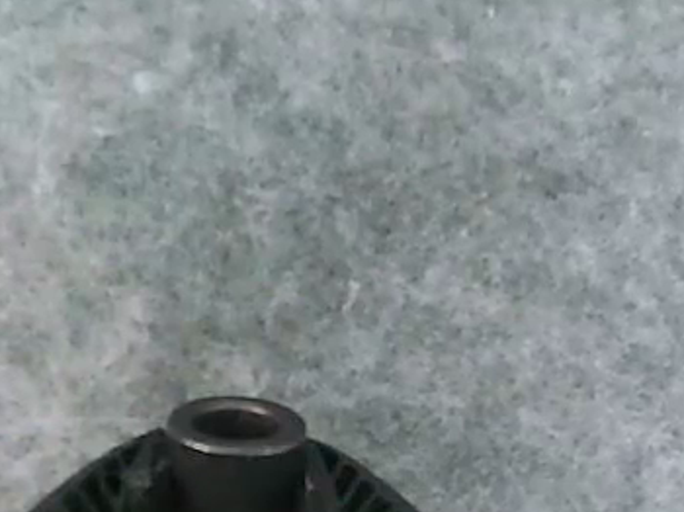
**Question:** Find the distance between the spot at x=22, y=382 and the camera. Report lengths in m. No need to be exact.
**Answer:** I'd estimate 0.13 metres.

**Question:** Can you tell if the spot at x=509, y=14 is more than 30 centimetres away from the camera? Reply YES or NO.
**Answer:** NO

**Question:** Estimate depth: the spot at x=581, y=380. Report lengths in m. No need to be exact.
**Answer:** I'd say 0.14 metres.

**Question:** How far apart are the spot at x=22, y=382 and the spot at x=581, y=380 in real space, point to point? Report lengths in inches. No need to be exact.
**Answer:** Straight line: 3 inches.

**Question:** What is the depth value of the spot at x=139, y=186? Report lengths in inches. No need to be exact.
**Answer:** About 5 inches from the camera.

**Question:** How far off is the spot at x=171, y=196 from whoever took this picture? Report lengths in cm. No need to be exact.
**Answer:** Estimated at 13 centimetres.

